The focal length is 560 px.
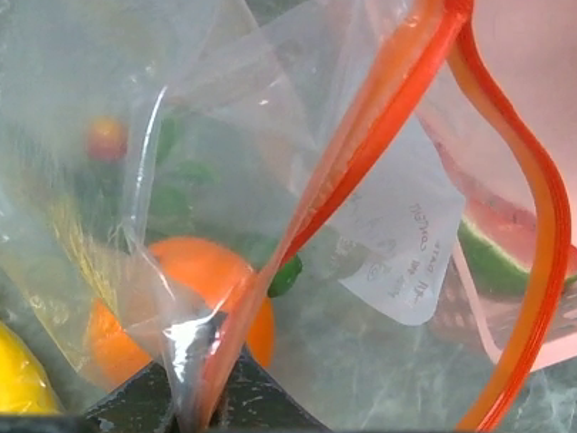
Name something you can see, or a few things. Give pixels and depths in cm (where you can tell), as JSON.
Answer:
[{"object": "watermelon slice", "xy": [517, 254], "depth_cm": 34.0}, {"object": "orange", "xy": [212, 284]}]

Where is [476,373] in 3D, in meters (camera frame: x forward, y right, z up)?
(0.359, 0.119, -0.100)

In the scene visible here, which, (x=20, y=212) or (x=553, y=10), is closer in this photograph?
(x=20, y=212)

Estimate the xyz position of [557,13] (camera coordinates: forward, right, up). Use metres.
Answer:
(0.406, 0.183, 0.138)

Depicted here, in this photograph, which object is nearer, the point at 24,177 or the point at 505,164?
the point at 24,177

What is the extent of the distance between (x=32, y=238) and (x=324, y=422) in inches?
8.12

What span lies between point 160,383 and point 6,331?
20.6 cm

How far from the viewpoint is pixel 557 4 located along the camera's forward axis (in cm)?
40.7

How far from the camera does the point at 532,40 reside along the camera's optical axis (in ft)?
1.310

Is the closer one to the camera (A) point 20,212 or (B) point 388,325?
(A) point 20,212

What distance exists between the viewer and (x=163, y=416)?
0.255 feet

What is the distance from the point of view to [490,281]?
1.107 feet

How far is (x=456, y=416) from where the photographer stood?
352 millimetres

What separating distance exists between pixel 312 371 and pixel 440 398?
84 millimetres

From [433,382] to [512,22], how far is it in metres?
0.247

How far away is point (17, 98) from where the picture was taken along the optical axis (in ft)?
1.058

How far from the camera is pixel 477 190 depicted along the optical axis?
1.214 ft

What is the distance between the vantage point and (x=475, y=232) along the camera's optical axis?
337 millimetres
